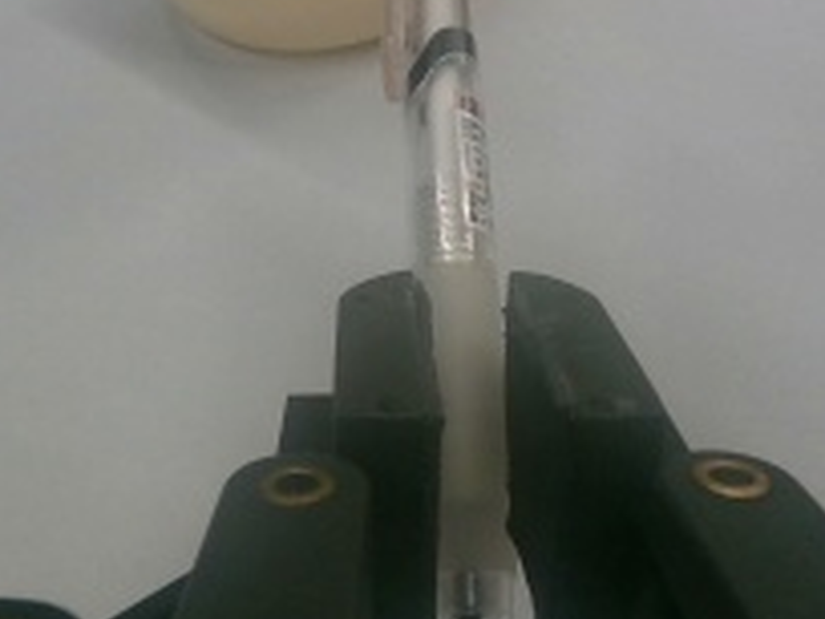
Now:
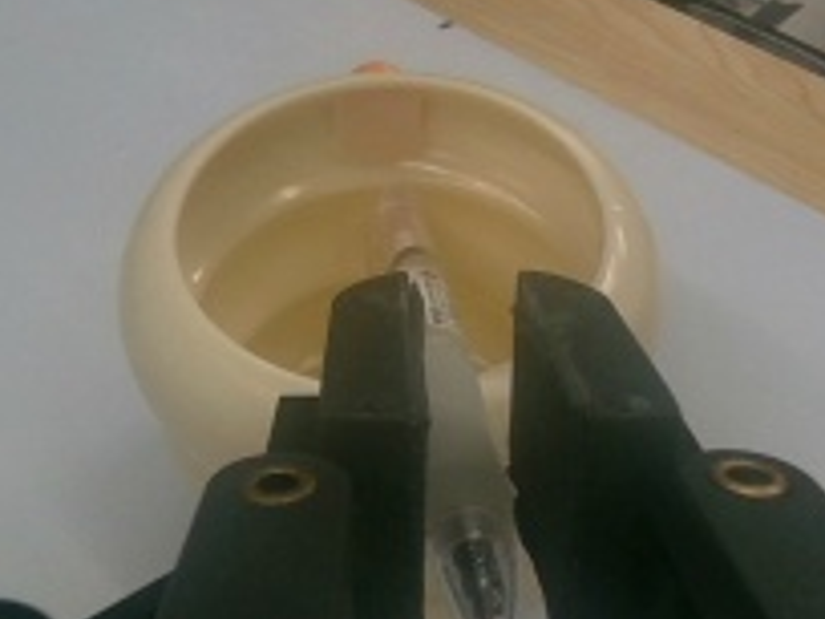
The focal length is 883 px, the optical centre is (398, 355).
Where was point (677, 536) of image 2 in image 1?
on the gripper
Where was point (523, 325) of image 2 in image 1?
on the gripper
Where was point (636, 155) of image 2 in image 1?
out of view
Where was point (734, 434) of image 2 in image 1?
out of view
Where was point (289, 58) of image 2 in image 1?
out of view
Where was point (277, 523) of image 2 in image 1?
on the gripper
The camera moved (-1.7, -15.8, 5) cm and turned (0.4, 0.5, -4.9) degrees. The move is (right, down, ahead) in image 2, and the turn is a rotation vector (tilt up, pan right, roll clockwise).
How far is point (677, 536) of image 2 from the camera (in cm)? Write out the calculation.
In image 1: it moves with the camera, so can't triangulate
Estimated depth: about 7.1 cm
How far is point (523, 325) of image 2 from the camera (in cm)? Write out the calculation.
In image 1: it moves with the camera, so can't triangulate
Estimated depth: about 9.7 cm
